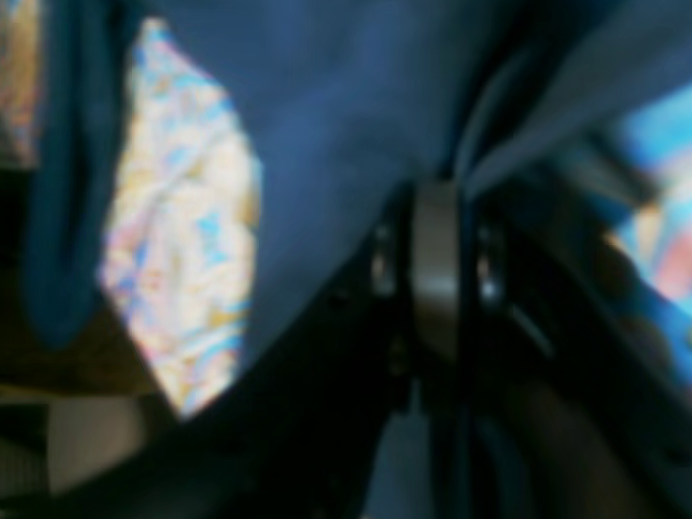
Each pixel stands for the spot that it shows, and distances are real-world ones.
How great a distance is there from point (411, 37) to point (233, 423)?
9.8 centimetres

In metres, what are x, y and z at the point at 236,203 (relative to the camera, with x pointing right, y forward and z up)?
(-0.043, 0.238, 0.023)

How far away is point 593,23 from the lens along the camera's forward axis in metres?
0.10

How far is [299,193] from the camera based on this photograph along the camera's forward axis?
16.7cm

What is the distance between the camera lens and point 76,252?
339 millimetres

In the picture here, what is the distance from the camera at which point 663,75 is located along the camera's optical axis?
0.295 ft

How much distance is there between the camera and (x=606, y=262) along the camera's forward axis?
4.18 inches

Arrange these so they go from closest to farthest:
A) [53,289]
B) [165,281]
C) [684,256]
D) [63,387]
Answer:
[684,256]
[165,281]
[53,289]
[63,387]

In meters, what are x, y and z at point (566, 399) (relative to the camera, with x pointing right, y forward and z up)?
(0.029, 0.067, -0.018)

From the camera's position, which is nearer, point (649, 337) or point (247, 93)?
point (649, 337)

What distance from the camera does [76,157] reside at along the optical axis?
315 millimetres

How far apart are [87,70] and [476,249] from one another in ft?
0.89

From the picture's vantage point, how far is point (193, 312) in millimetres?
269

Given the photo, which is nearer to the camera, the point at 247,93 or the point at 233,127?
the point at 247,93

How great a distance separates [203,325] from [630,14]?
0.22 metres

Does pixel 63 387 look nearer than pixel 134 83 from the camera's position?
No

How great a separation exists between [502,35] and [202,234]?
0.596 feet

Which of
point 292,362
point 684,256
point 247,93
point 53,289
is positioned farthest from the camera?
point 53,289

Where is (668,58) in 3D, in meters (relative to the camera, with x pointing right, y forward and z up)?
(0.058, 0.088, 0.036)

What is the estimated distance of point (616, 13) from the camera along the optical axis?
9.6 cm

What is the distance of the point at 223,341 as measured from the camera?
24.8 cm

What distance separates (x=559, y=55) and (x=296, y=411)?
0.09m

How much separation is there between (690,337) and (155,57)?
0.899 ft
